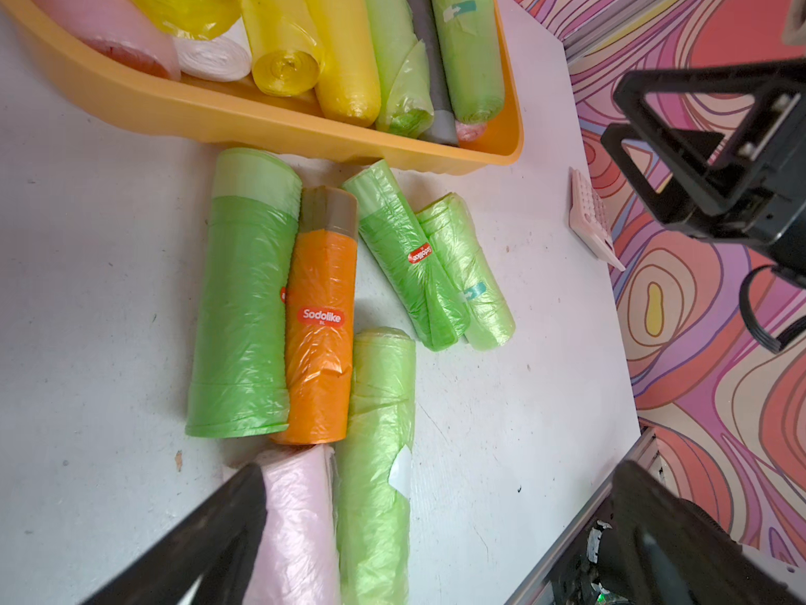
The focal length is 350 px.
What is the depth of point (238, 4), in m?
0.18
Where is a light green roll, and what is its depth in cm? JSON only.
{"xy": [445, 220], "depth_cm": 29.4}
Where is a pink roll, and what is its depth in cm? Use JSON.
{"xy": [86, 4], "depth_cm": 15.0}
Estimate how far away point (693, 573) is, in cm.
6.3
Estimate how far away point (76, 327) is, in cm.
16.6
